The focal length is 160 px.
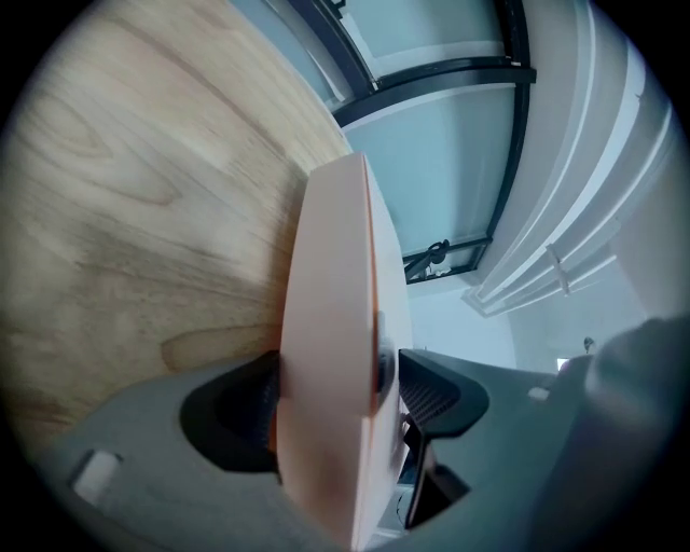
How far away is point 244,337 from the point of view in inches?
3.36

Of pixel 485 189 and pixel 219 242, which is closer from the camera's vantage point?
pixel 219 242

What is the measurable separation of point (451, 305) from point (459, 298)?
0.819 ft

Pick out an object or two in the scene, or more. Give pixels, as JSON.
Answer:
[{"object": "board", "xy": [330, 356]}]

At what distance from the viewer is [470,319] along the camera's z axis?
280.1 centimetres

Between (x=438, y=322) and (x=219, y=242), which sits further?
(x=438, y=322)

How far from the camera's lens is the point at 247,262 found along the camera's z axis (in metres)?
0.10

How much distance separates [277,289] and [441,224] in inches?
69.43

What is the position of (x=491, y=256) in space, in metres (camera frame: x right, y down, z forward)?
(1.861, -0.230, 1.642)

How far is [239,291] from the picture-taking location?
0.09 m

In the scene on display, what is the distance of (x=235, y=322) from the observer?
83 millimetres

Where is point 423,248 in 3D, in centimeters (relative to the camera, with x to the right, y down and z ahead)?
(97.2, -31.6, 186.6)

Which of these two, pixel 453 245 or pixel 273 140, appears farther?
pixel 453 245

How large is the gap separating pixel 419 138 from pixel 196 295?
3.820 feet

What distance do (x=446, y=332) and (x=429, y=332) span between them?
361 mm

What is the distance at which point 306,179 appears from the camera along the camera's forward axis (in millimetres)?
190

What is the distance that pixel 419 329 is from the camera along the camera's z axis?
126.11 inches

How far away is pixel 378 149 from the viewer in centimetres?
81.8
